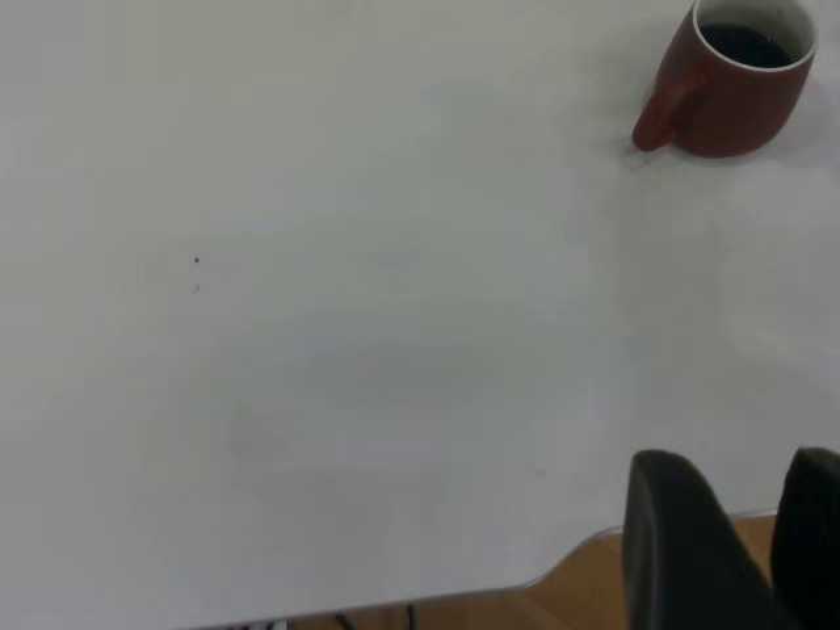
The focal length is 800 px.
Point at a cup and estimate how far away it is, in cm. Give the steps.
Pixel: (729, 92)
Edges: (666, 54), (794, 106)
Span in the image = √((794 − 666)² + (106 − 54)²) = 138 px
True span ≈ 8.9 cm
Distance = focal length × true span / span in the image = 800 × 8.9 / 138 = 51.6 cm
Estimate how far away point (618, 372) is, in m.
0.494
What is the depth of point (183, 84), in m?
0.601
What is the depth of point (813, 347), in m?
0.500
